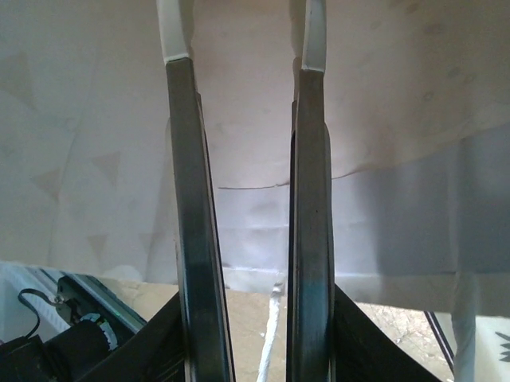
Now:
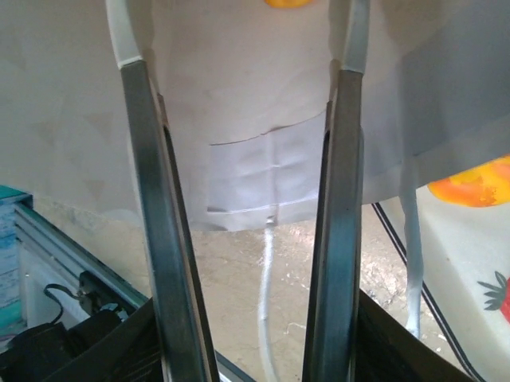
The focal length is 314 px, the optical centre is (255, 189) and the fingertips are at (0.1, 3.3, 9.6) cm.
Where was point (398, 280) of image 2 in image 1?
[409, 321]
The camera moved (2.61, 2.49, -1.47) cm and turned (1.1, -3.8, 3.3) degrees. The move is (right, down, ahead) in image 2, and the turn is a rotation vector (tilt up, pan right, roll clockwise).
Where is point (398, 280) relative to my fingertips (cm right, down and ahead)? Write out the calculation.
In image 1: (409, 321)
Lens distortion: small
With the camera's turn undone = (409, 321) rotated by (-1.1, 3.8, -3.3) degrees = (445, 323)
Disparity in x = 445 − 398 = 47 px
Pixels from centre = 445 − 255 = 190 px
Depth = (focal length × move right − pixels from centre × move ahead) ÷ disparity = (314 × 2.61 − 190 × (-1.47)) ÷ 47 = (819.54 − (-279.3)) ÷ 47 = 1098.84 ÷ 47 = 23.4 cm
Right of the camera ≈ 10.8 cm
Down from the camera ≈ 6.9 cm
From the fingertips = (right, down, depth) − fingertips = (10.8, 6.9, 23.4) − (0.1, 3.3, 9.6) = (10.7, 3.6, 13.8) cm
Between the fingers? no
